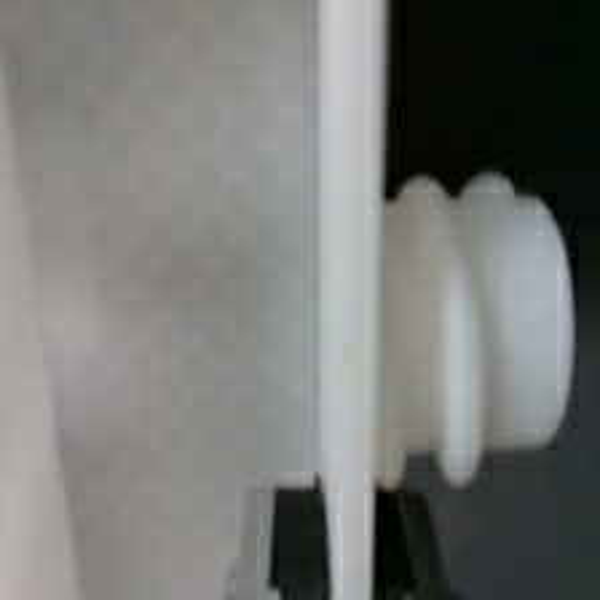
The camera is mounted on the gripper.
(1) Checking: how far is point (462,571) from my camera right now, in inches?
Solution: 4 inches
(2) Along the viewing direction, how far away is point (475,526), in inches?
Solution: 4 inches
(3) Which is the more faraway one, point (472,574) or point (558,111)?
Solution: Point (472,574)
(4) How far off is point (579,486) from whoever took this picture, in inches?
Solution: 4 inches
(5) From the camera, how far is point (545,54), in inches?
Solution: 3 inches
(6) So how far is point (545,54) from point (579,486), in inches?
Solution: 2 inches
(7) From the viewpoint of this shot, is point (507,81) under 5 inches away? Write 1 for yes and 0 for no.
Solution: 1
